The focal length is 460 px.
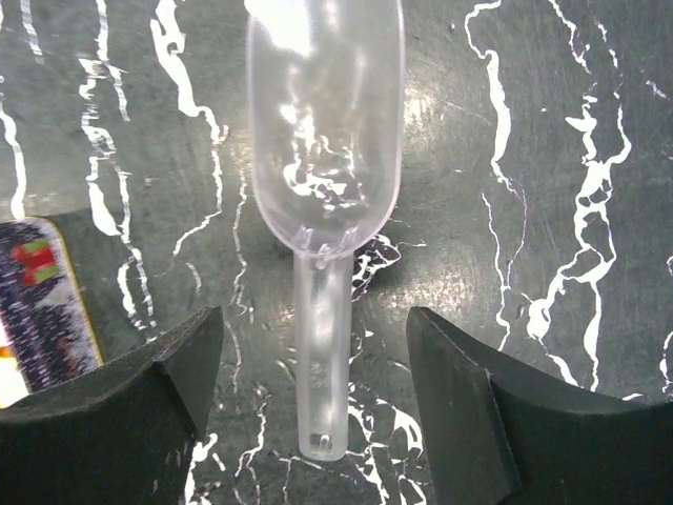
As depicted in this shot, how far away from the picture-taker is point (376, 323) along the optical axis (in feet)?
0.767

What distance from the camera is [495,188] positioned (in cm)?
22.0

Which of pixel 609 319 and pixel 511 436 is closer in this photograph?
pixel 511 436

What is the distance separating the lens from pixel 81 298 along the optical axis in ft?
0.767

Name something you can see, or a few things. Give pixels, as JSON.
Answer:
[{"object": "clear plastic scoop", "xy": [326, 127]}]

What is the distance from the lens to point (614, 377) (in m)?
0.236

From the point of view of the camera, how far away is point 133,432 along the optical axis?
0.252ft

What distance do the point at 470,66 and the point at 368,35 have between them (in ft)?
0.160

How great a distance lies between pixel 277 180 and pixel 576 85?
0.144 meters

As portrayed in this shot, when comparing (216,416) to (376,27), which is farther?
(216,416)

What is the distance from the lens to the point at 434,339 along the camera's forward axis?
0.371ft

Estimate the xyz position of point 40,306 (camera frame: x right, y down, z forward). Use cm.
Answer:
(-13.6, 2.5, 20.2)

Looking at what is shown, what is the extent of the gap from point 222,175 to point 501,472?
184mm

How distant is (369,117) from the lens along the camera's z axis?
0.210 metres

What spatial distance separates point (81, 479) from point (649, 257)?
0.820 feet

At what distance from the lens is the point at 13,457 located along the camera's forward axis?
4.7cm

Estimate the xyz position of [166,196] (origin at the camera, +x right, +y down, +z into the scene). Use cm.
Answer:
(-8.4, -2.8, 22.4)
